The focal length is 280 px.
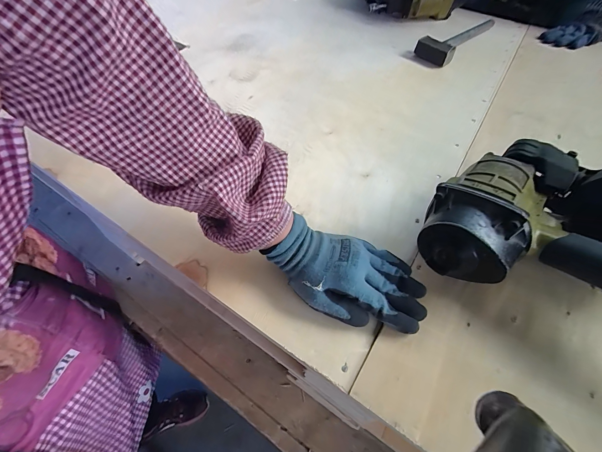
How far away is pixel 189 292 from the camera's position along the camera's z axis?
416 mm

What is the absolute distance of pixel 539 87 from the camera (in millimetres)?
603

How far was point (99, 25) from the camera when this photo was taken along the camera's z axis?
15.3cm

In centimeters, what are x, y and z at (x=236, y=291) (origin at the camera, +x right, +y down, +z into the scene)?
(-7.2, 7.4, 32.0)

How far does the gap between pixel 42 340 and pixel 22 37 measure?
303 millimetres

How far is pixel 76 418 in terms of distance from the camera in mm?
371

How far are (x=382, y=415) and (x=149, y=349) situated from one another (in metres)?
0.50

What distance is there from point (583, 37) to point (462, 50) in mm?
344

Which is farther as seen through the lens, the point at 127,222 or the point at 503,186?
the point at 127,222

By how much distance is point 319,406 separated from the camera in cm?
41.2

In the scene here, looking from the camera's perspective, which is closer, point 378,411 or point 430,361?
point 378,411

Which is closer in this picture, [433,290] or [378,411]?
[378,411]

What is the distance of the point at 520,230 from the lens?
27.2 centimetres

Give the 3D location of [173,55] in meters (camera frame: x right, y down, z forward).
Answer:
(-0.083, -0.112, 0.186)

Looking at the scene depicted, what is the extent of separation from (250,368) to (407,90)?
0.61 meters

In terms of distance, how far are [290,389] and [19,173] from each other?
0.40 m

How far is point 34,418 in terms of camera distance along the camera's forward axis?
317mm

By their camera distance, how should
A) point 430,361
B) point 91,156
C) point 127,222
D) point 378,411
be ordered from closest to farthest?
1. point 91,156
2. point 378,411
3. point 430,361
4. point 127,222

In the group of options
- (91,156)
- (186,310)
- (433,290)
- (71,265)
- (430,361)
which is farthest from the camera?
(186,310)

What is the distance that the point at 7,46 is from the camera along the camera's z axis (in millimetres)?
138

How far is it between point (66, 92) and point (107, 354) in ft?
1.20

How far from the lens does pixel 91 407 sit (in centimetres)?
39.1

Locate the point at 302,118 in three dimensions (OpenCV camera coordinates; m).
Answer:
(0.002, -0.192, 0.506)
